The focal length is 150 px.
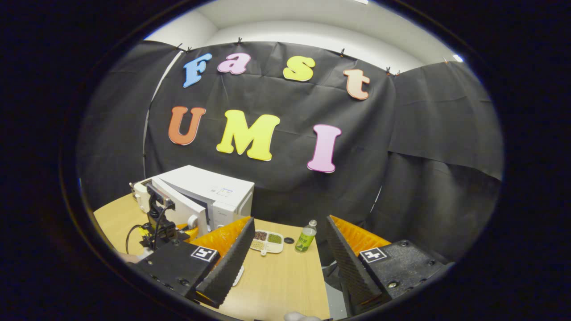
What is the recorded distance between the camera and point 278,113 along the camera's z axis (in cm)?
81.2

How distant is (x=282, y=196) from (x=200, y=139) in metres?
0.697

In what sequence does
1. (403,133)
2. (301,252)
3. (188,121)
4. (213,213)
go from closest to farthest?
(213,213) → (301,252) → (403,133) → (188,121)

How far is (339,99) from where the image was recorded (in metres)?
0.762

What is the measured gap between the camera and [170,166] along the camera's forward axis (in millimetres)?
849

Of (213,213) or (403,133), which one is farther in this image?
(403,133)

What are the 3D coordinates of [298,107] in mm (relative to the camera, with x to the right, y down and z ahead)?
(62, -389, 803)

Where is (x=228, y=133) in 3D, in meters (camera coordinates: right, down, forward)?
(-0.378, -0.218, 0.826)

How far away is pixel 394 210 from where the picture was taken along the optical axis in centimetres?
63.8

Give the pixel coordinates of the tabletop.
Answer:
(281, 276)

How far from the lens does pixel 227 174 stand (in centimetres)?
86.2

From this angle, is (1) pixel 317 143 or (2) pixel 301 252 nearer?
(2) pixel 301 252

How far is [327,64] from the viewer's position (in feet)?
2.383

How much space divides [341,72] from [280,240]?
1.204m

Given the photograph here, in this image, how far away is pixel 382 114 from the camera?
0.743 meters

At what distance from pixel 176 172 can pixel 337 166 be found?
0.920 meters

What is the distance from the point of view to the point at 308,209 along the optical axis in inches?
34.70

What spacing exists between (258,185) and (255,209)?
19.8cm
